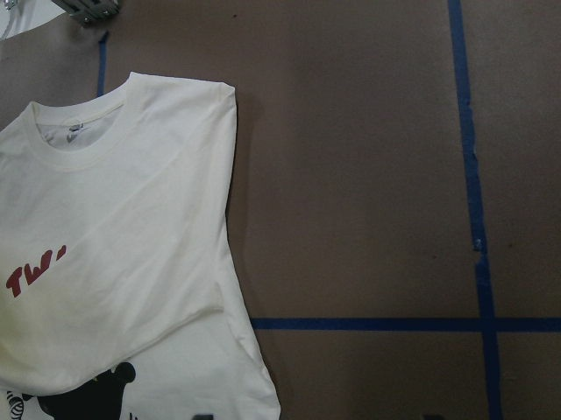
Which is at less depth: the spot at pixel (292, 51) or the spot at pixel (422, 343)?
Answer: spot at pixel (422, 343)
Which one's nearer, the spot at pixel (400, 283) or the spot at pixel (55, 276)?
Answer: spot at pixel (400, 283)
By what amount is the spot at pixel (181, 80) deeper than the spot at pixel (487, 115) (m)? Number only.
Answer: 0.126
